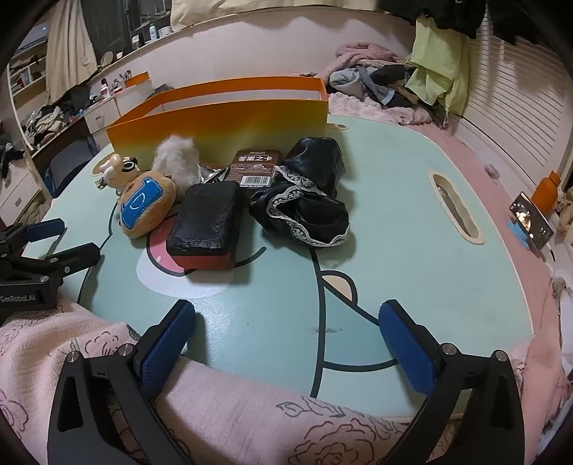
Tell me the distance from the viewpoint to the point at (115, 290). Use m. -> 0.127 m
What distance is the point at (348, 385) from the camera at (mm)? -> 89 mm
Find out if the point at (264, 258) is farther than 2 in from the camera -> Yes
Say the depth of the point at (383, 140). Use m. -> 0.234 m
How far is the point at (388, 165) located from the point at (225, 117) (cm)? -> 16.5 cm
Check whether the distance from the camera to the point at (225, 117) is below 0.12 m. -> No
